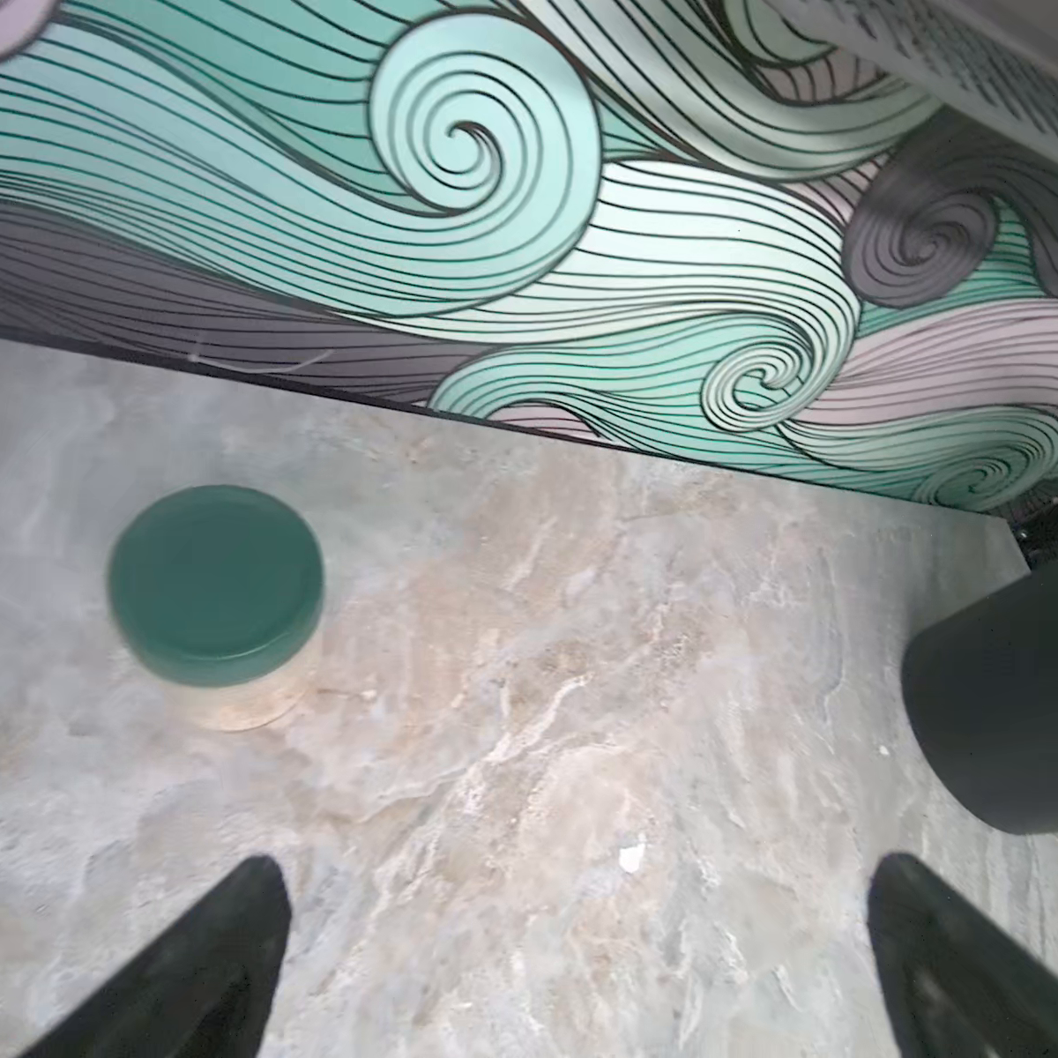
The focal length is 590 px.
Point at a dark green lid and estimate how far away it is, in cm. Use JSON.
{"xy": [213, 578], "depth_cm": 25.2}
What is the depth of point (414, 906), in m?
0.322
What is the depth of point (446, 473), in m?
0.455
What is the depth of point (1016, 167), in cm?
37.4
